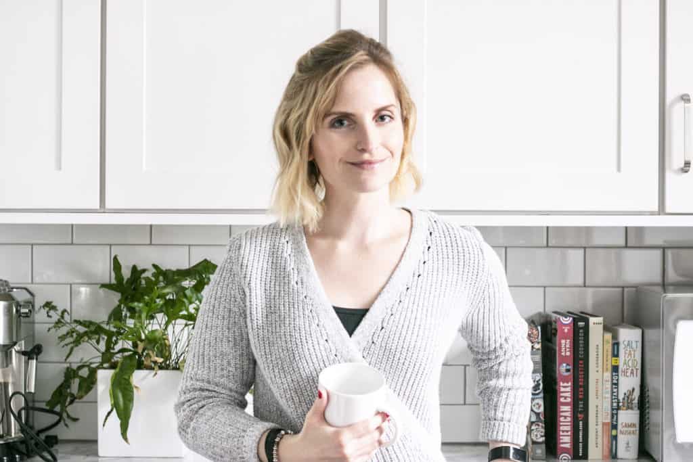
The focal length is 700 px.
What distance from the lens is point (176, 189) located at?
1483 millimetres

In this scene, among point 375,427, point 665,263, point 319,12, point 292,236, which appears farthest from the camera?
point 665,263

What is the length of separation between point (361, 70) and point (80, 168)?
30.0 inches

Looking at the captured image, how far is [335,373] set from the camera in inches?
35.8

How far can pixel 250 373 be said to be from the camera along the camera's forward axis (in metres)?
1.07

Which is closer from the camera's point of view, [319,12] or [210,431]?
[210,431]

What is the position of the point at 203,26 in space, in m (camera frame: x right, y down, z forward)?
(-0.30, -0.43, 1.48)

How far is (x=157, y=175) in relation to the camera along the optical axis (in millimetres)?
1480

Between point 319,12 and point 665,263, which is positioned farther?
point 665,263

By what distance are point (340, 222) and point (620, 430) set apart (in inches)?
41.4

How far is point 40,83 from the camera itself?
149cm

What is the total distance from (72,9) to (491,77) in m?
0.89

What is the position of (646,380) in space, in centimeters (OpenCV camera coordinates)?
(72, 36, 169)

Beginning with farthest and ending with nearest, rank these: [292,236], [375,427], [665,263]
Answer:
[665,263], [292,236], [375,427]

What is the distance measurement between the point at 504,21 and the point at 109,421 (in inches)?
49.8

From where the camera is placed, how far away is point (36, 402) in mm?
1861

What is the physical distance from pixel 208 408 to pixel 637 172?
3.32ft

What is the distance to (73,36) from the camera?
4.87 ft

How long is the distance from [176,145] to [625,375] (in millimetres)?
1190

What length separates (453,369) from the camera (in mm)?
1858

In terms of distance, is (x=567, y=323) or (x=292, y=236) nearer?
(x=292, y=236)

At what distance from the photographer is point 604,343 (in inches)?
67.3

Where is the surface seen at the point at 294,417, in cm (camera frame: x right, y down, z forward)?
(-7, 27, 101)
